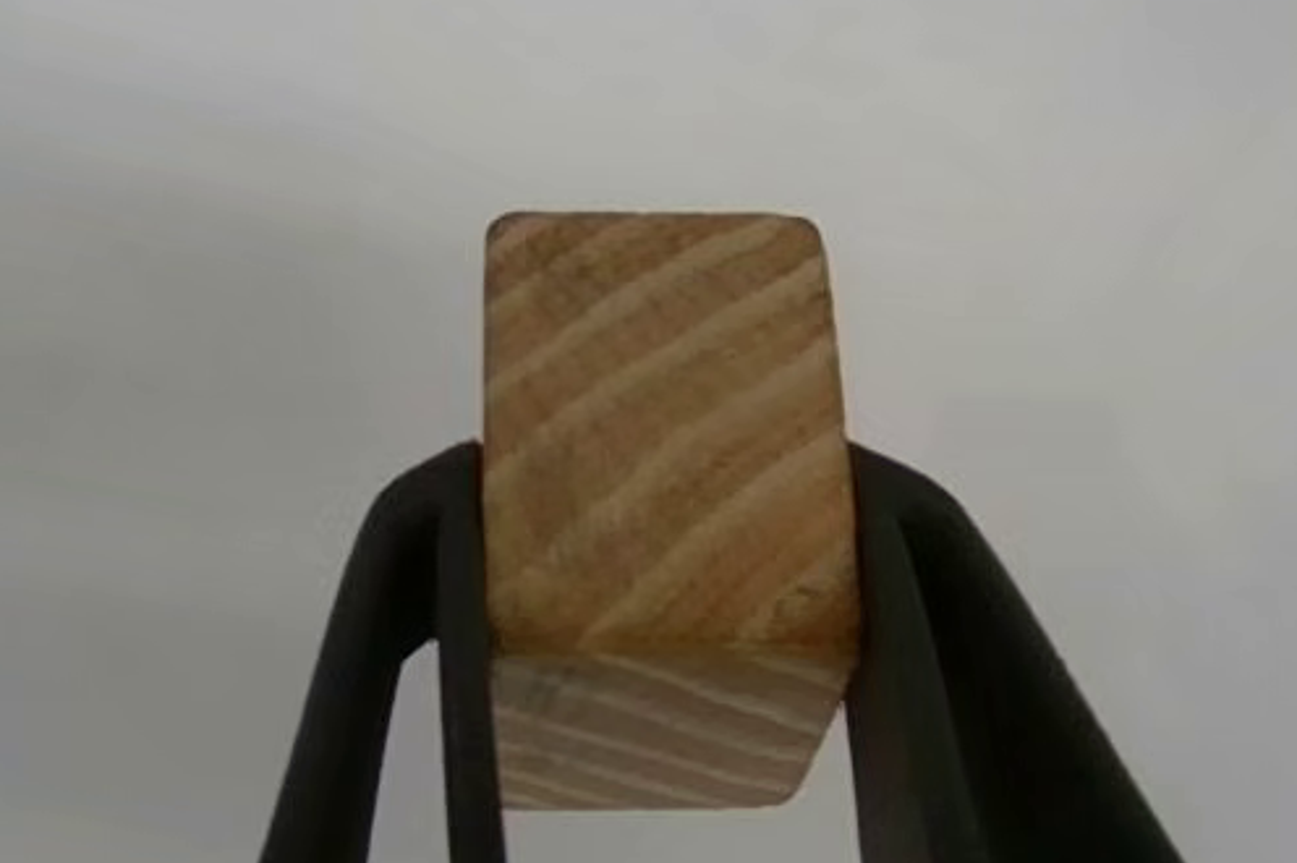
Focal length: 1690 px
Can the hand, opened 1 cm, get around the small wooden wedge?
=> Nope
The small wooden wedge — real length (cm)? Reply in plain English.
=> In real life, the small wooden wedge is about 4.8 cm long.
